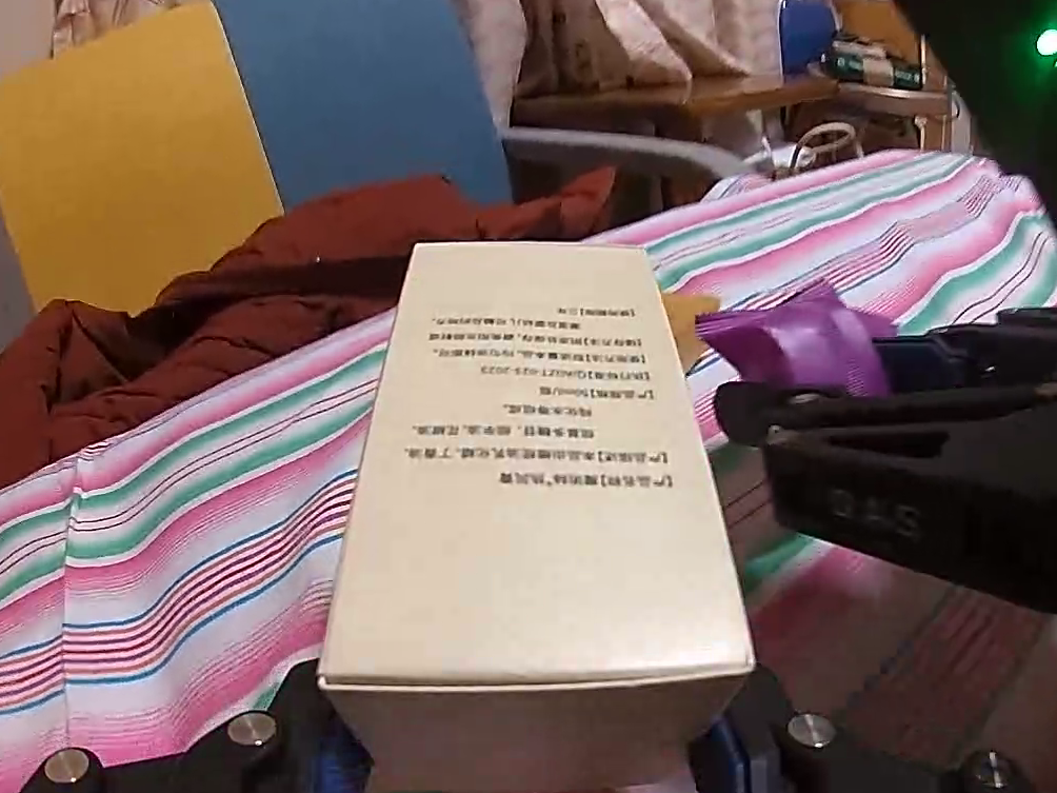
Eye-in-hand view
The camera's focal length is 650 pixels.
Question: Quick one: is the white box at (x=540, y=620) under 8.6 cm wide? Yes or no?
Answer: Yes

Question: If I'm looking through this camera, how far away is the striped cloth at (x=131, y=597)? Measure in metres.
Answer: 0.213 m

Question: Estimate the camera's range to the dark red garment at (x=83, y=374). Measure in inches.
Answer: 17.7 in

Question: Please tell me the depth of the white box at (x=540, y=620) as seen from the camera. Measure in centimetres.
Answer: 7.6 cm

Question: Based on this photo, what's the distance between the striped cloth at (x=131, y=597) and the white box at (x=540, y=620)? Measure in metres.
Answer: 0.212 m

